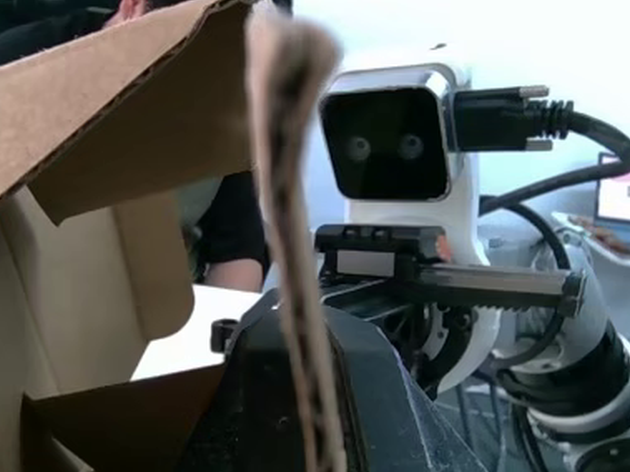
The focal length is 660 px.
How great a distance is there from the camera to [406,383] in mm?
72

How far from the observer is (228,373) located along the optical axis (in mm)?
74

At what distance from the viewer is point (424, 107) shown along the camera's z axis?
0.202 m

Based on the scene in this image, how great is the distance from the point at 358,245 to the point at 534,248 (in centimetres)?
13.3

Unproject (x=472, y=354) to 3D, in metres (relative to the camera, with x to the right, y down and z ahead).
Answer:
(0.054, 0.042, 0.233)

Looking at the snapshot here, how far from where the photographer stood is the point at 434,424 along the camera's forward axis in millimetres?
69

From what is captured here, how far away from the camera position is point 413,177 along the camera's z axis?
21.3 centimetres

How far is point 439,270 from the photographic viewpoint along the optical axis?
21.0cm

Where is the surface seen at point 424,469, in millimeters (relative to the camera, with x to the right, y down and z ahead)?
(10, 22, 63)

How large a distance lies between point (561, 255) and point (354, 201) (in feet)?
0.443

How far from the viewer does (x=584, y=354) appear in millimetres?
347

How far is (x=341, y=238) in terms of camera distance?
0.702ft

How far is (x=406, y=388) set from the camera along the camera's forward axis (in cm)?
7.2

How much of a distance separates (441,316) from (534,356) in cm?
15.0

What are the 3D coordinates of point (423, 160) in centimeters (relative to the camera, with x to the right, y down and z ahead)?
(3.3, -2.3, 20.9)
